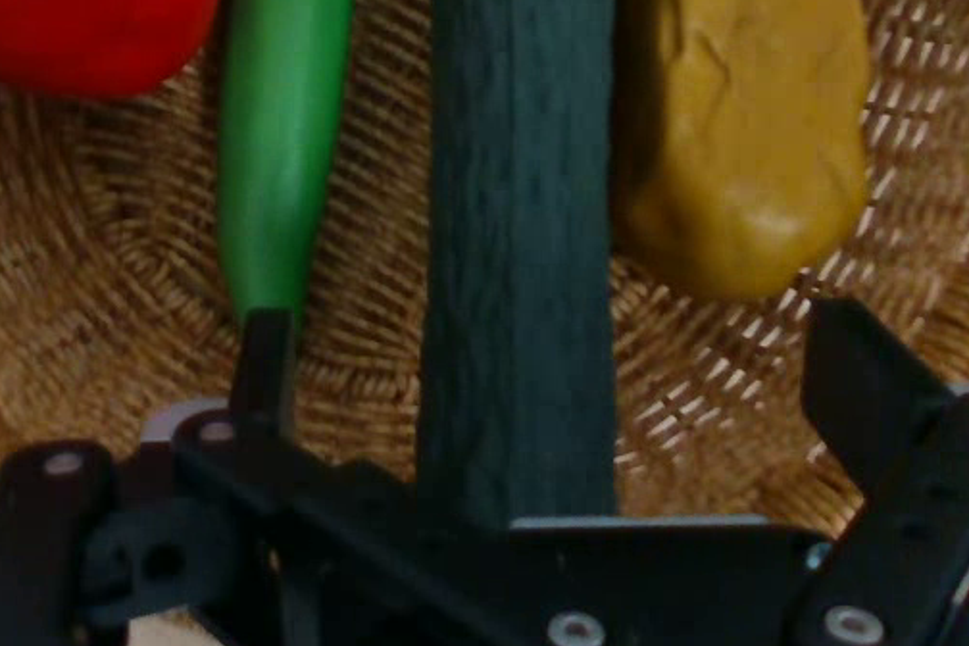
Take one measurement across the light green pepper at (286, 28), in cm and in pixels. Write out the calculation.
Physical size ~ 2.7 cm
Edge pixels: (229, 20), (348, 38)
Size in pixels = sqrt((348 - 229)**2 + (38 - 20)**2) = 120 px
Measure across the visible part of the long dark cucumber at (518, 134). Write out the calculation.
Physical size ~ 3.3 cm
Edge pixels: (433, 134), (608, 134)
Size in pixels = 608 - 433 = 175 px
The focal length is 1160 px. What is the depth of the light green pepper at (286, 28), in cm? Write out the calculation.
Depth = focal length * physical size / size in pixels = 1160 * 2.7 / 120 = 26.1 cm
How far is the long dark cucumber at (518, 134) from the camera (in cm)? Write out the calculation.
Depth = focal length * physical size / size in pixels = 1160 * 3.3 / 175 = 21.9 cm
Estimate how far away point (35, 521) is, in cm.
11.8
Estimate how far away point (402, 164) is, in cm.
28.2
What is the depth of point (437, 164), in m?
0.224
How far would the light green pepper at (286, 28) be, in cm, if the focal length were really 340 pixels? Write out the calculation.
Depth = focal length * physical size / size in pixels = 340 * 2.7 / 120 = 7.7 cm
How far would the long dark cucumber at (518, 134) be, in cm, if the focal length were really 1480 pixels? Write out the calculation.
Depth = focal length * physical size / size in pixels = 1480 * 3.3 / 175 = 27.9 cm
